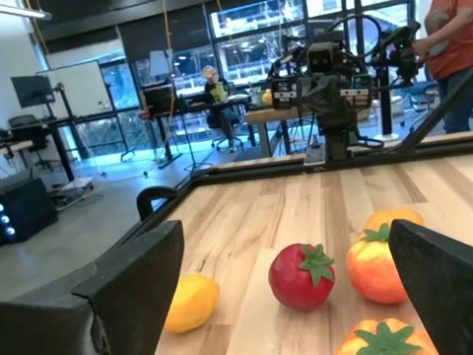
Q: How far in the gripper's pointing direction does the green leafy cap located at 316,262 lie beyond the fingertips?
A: roughly 7.0 inches
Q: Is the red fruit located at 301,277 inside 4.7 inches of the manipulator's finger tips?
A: no
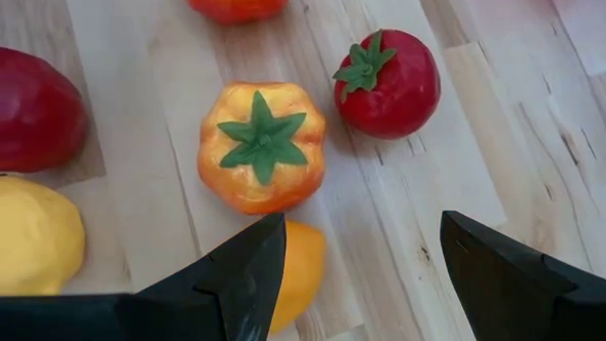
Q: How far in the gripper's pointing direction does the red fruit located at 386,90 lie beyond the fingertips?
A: roughly 4.2 inches
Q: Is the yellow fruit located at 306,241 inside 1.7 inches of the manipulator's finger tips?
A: no
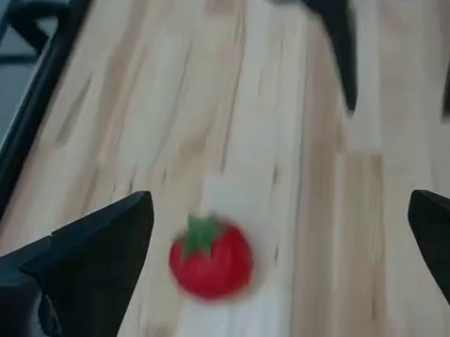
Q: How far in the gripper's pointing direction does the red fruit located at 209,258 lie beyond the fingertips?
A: roughly 4.8 inches
